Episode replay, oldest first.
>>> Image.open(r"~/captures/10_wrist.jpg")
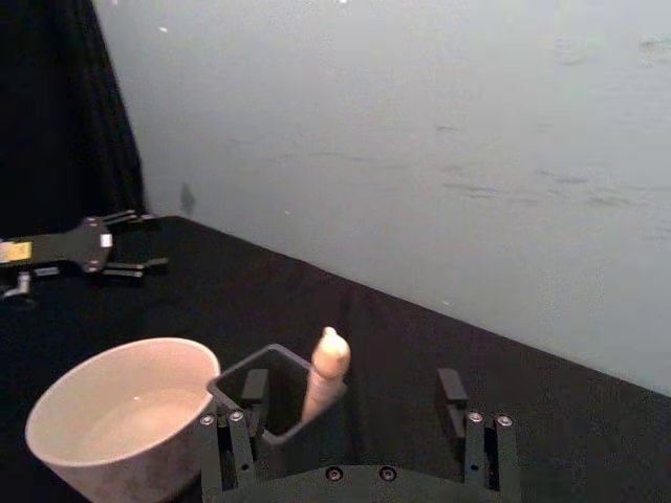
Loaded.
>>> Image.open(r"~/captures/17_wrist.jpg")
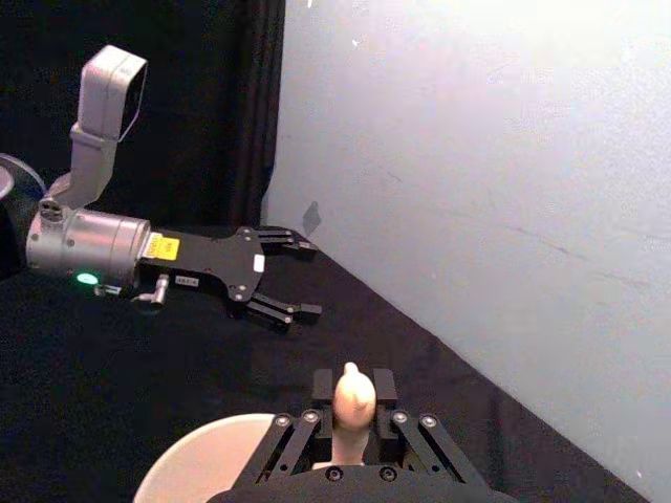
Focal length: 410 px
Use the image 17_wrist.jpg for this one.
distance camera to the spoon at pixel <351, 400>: 14.5 cm
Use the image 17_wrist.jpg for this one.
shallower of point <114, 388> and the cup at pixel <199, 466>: the cup at pixel <199, 466>
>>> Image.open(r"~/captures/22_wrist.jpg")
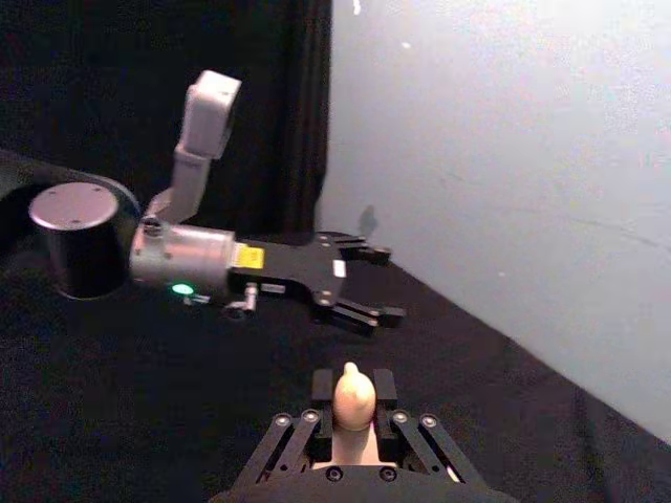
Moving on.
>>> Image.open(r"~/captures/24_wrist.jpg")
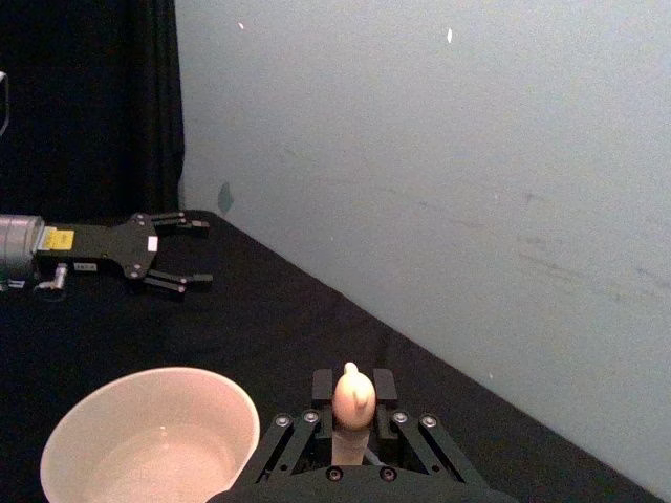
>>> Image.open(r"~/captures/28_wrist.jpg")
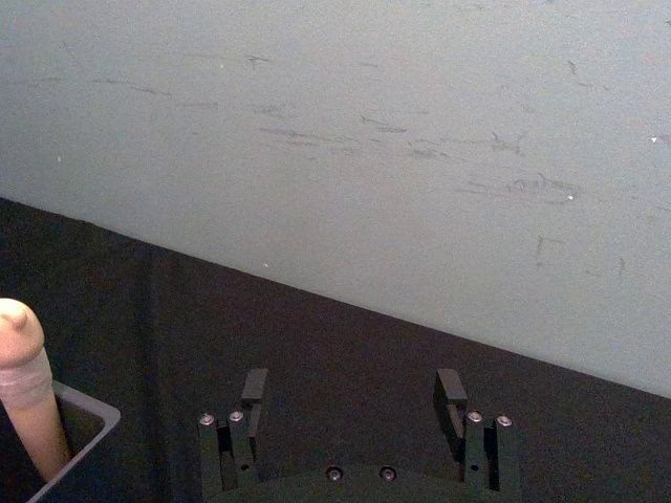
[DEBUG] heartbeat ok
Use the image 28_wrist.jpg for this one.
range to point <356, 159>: 36.8 cm
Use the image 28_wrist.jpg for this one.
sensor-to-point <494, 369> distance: 36.3 cm
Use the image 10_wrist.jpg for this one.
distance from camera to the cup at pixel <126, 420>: 34.5 cm
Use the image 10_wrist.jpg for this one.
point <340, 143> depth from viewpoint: 54.1 cm
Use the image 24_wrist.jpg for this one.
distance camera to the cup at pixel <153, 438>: 32.2 cm
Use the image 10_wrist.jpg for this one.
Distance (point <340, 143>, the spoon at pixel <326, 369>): 39.5 cm
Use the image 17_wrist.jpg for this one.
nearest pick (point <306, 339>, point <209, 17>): point <306, 339>
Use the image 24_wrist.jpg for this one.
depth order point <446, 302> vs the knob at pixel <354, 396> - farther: point <446, 302>
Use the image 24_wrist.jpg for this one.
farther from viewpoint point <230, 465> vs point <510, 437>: point <510, 437>
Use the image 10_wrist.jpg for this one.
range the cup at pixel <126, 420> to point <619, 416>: 41.6 cm
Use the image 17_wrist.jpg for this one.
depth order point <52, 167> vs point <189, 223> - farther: point <189, 223>
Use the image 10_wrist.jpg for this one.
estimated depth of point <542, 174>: 38.0 cm
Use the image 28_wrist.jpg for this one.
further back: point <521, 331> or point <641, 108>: point <521, 331>
